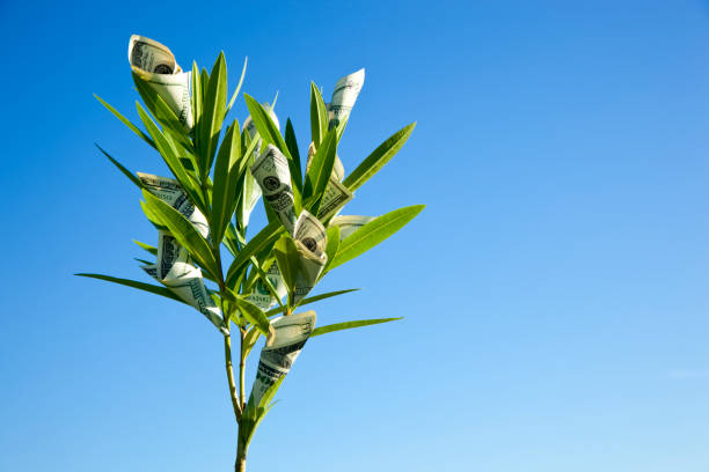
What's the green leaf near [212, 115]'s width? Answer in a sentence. The breadth of the green leaf near [212, 115] is about 2.1cm.
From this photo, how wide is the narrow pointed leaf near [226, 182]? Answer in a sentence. The physical width of the narrow pointed leaf near [226, 182] comes out to 2.4cm.
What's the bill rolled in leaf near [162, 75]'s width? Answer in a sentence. The estimated width of the bill rolled in leaf near [162, 75] is 4.7cm.
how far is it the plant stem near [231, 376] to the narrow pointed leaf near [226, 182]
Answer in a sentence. The vector from the plant stem near [231, 376] to the narrow pointed leaf near [226, 182] has a length of 19.1cm.
